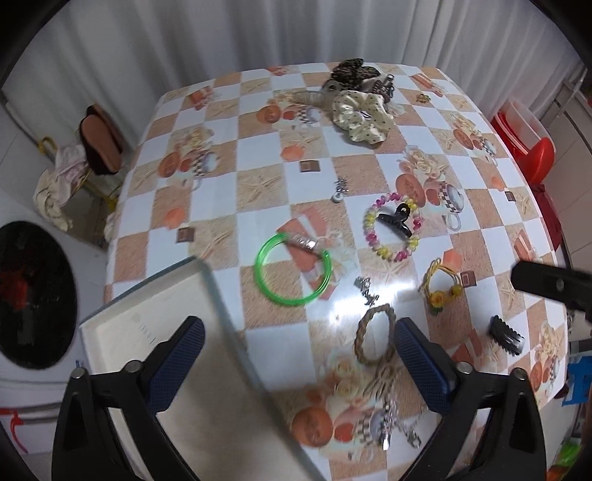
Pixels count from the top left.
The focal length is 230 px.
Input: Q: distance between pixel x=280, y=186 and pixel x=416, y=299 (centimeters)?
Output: 20.4 centimeters
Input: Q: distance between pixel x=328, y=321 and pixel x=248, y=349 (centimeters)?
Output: 8.5 centimeters
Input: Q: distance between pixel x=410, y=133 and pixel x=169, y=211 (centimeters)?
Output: 37.5 centimeters
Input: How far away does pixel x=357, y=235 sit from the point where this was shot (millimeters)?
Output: 245 millimeters
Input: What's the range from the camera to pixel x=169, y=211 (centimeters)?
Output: 26.3 centimeters
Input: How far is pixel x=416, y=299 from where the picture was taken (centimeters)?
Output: 21.9 centimeters
